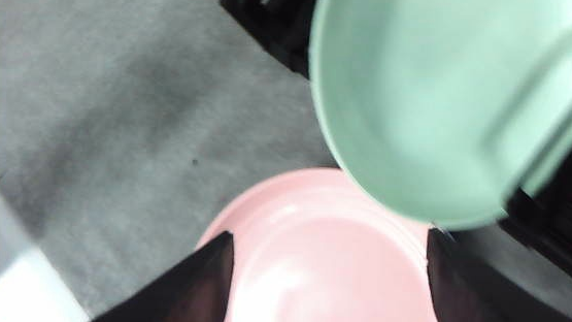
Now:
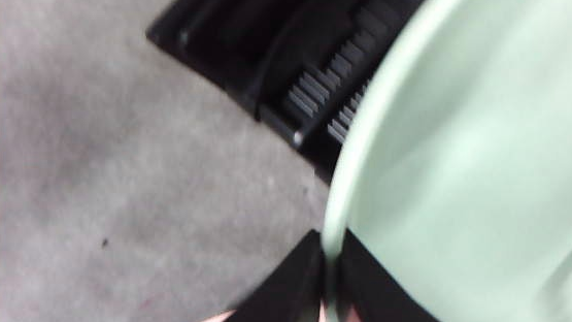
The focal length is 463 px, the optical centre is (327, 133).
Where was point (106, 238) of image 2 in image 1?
[195, 159]
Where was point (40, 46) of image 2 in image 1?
[150, 41]
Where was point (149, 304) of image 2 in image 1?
[224, 200]
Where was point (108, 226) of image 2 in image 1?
[196, 151]
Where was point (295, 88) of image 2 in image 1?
hidden
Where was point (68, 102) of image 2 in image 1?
[169, 74]
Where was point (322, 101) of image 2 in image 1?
hidden
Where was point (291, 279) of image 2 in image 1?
on the gripper
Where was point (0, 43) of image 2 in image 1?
[124, 42]
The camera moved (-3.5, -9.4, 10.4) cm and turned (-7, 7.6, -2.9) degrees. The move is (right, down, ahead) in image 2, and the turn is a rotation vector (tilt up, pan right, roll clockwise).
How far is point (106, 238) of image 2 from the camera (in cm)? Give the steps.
In image 1: (195, 159)
Lens distortion: small
Corrected for the turn = (195, 159) rotated by (7, -7.6, 2.9) degrees = (125, 94)
Disparity in y = 94 − 238 = -144 px
Pixels from centre = 94 − 133 = -39 px
Depth = (focal length × move down − pixels from centre × move ahead) ÷ disparity = (463 × (-9.4) − (-39) × 10.4) ÷ (-144) = (-4352.2 − (-405.6)) ÷ (-144) = -3946.6 ÷ (-144) = 27.4 cm
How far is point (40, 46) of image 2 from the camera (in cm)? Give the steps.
In image 1: (150, 41)
Lens distortion: small
Corrected for the turn = (150, 41) rotated by (7, -7.6, 2.9) degrees = (74, -39)
Disparity in y = -39 − 46 = -85 px
Pixels from centre = -39 − 133 = -172 px
Depth = (focal length × move down − pixels from centre × move ahead) ÷ disparity = (463 × (-9.4) − (-172) × 10.4) ÷ (-85) = (-4352.2 − (-1788.8)) ÷ (-85) = -2563.4 ÷ (-85) = 30.2 cm
